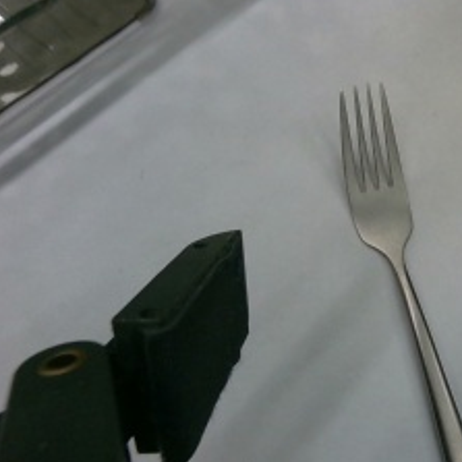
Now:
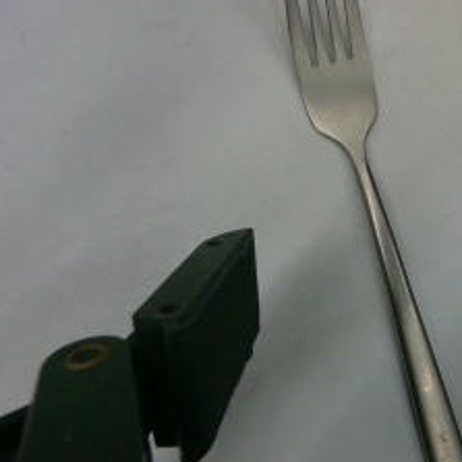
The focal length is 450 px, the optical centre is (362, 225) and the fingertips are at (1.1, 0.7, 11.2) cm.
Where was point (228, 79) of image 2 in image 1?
[294, 203]
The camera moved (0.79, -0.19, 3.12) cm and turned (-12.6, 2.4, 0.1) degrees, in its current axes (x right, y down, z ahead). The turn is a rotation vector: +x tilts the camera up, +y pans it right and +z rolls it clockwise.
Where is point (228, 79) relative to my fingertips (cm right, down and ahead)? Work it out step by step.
In image 1: (294, 203)
Lens distortion: small
Without the rotation = (294, 203) rotated by (12.6, -2.4, -0.1) degrees = (272, 101)
Shift in x = 272 - 228 = 44 px
Pixels from centre = 272 - 362 = -90 px
Depth = (focal length × move right - pixels from centre × move ahead) / shift = (450 × 0.79 - (-90) × 3.12) / 44 = (355.5 - (-280.8)) / 44 = 636.3 / 44 = 14.5 cm
Right of the camera = (x - centre x) × depth / focal length = (228 - 362) × 14.5 / 450 = -4.3 cm
Down from the camera = (y - centre y) × depth / focal length = (79 - 225) × 14.5 / 450 = -4.7 cm
From the fingertips = (right, down, depth) - fingertips = (-4.3, -4.7, 14.5) - (1.1, 0.7, 11.2) = (-5.4, -5.4, 3.3) cm
Between the fingers? no
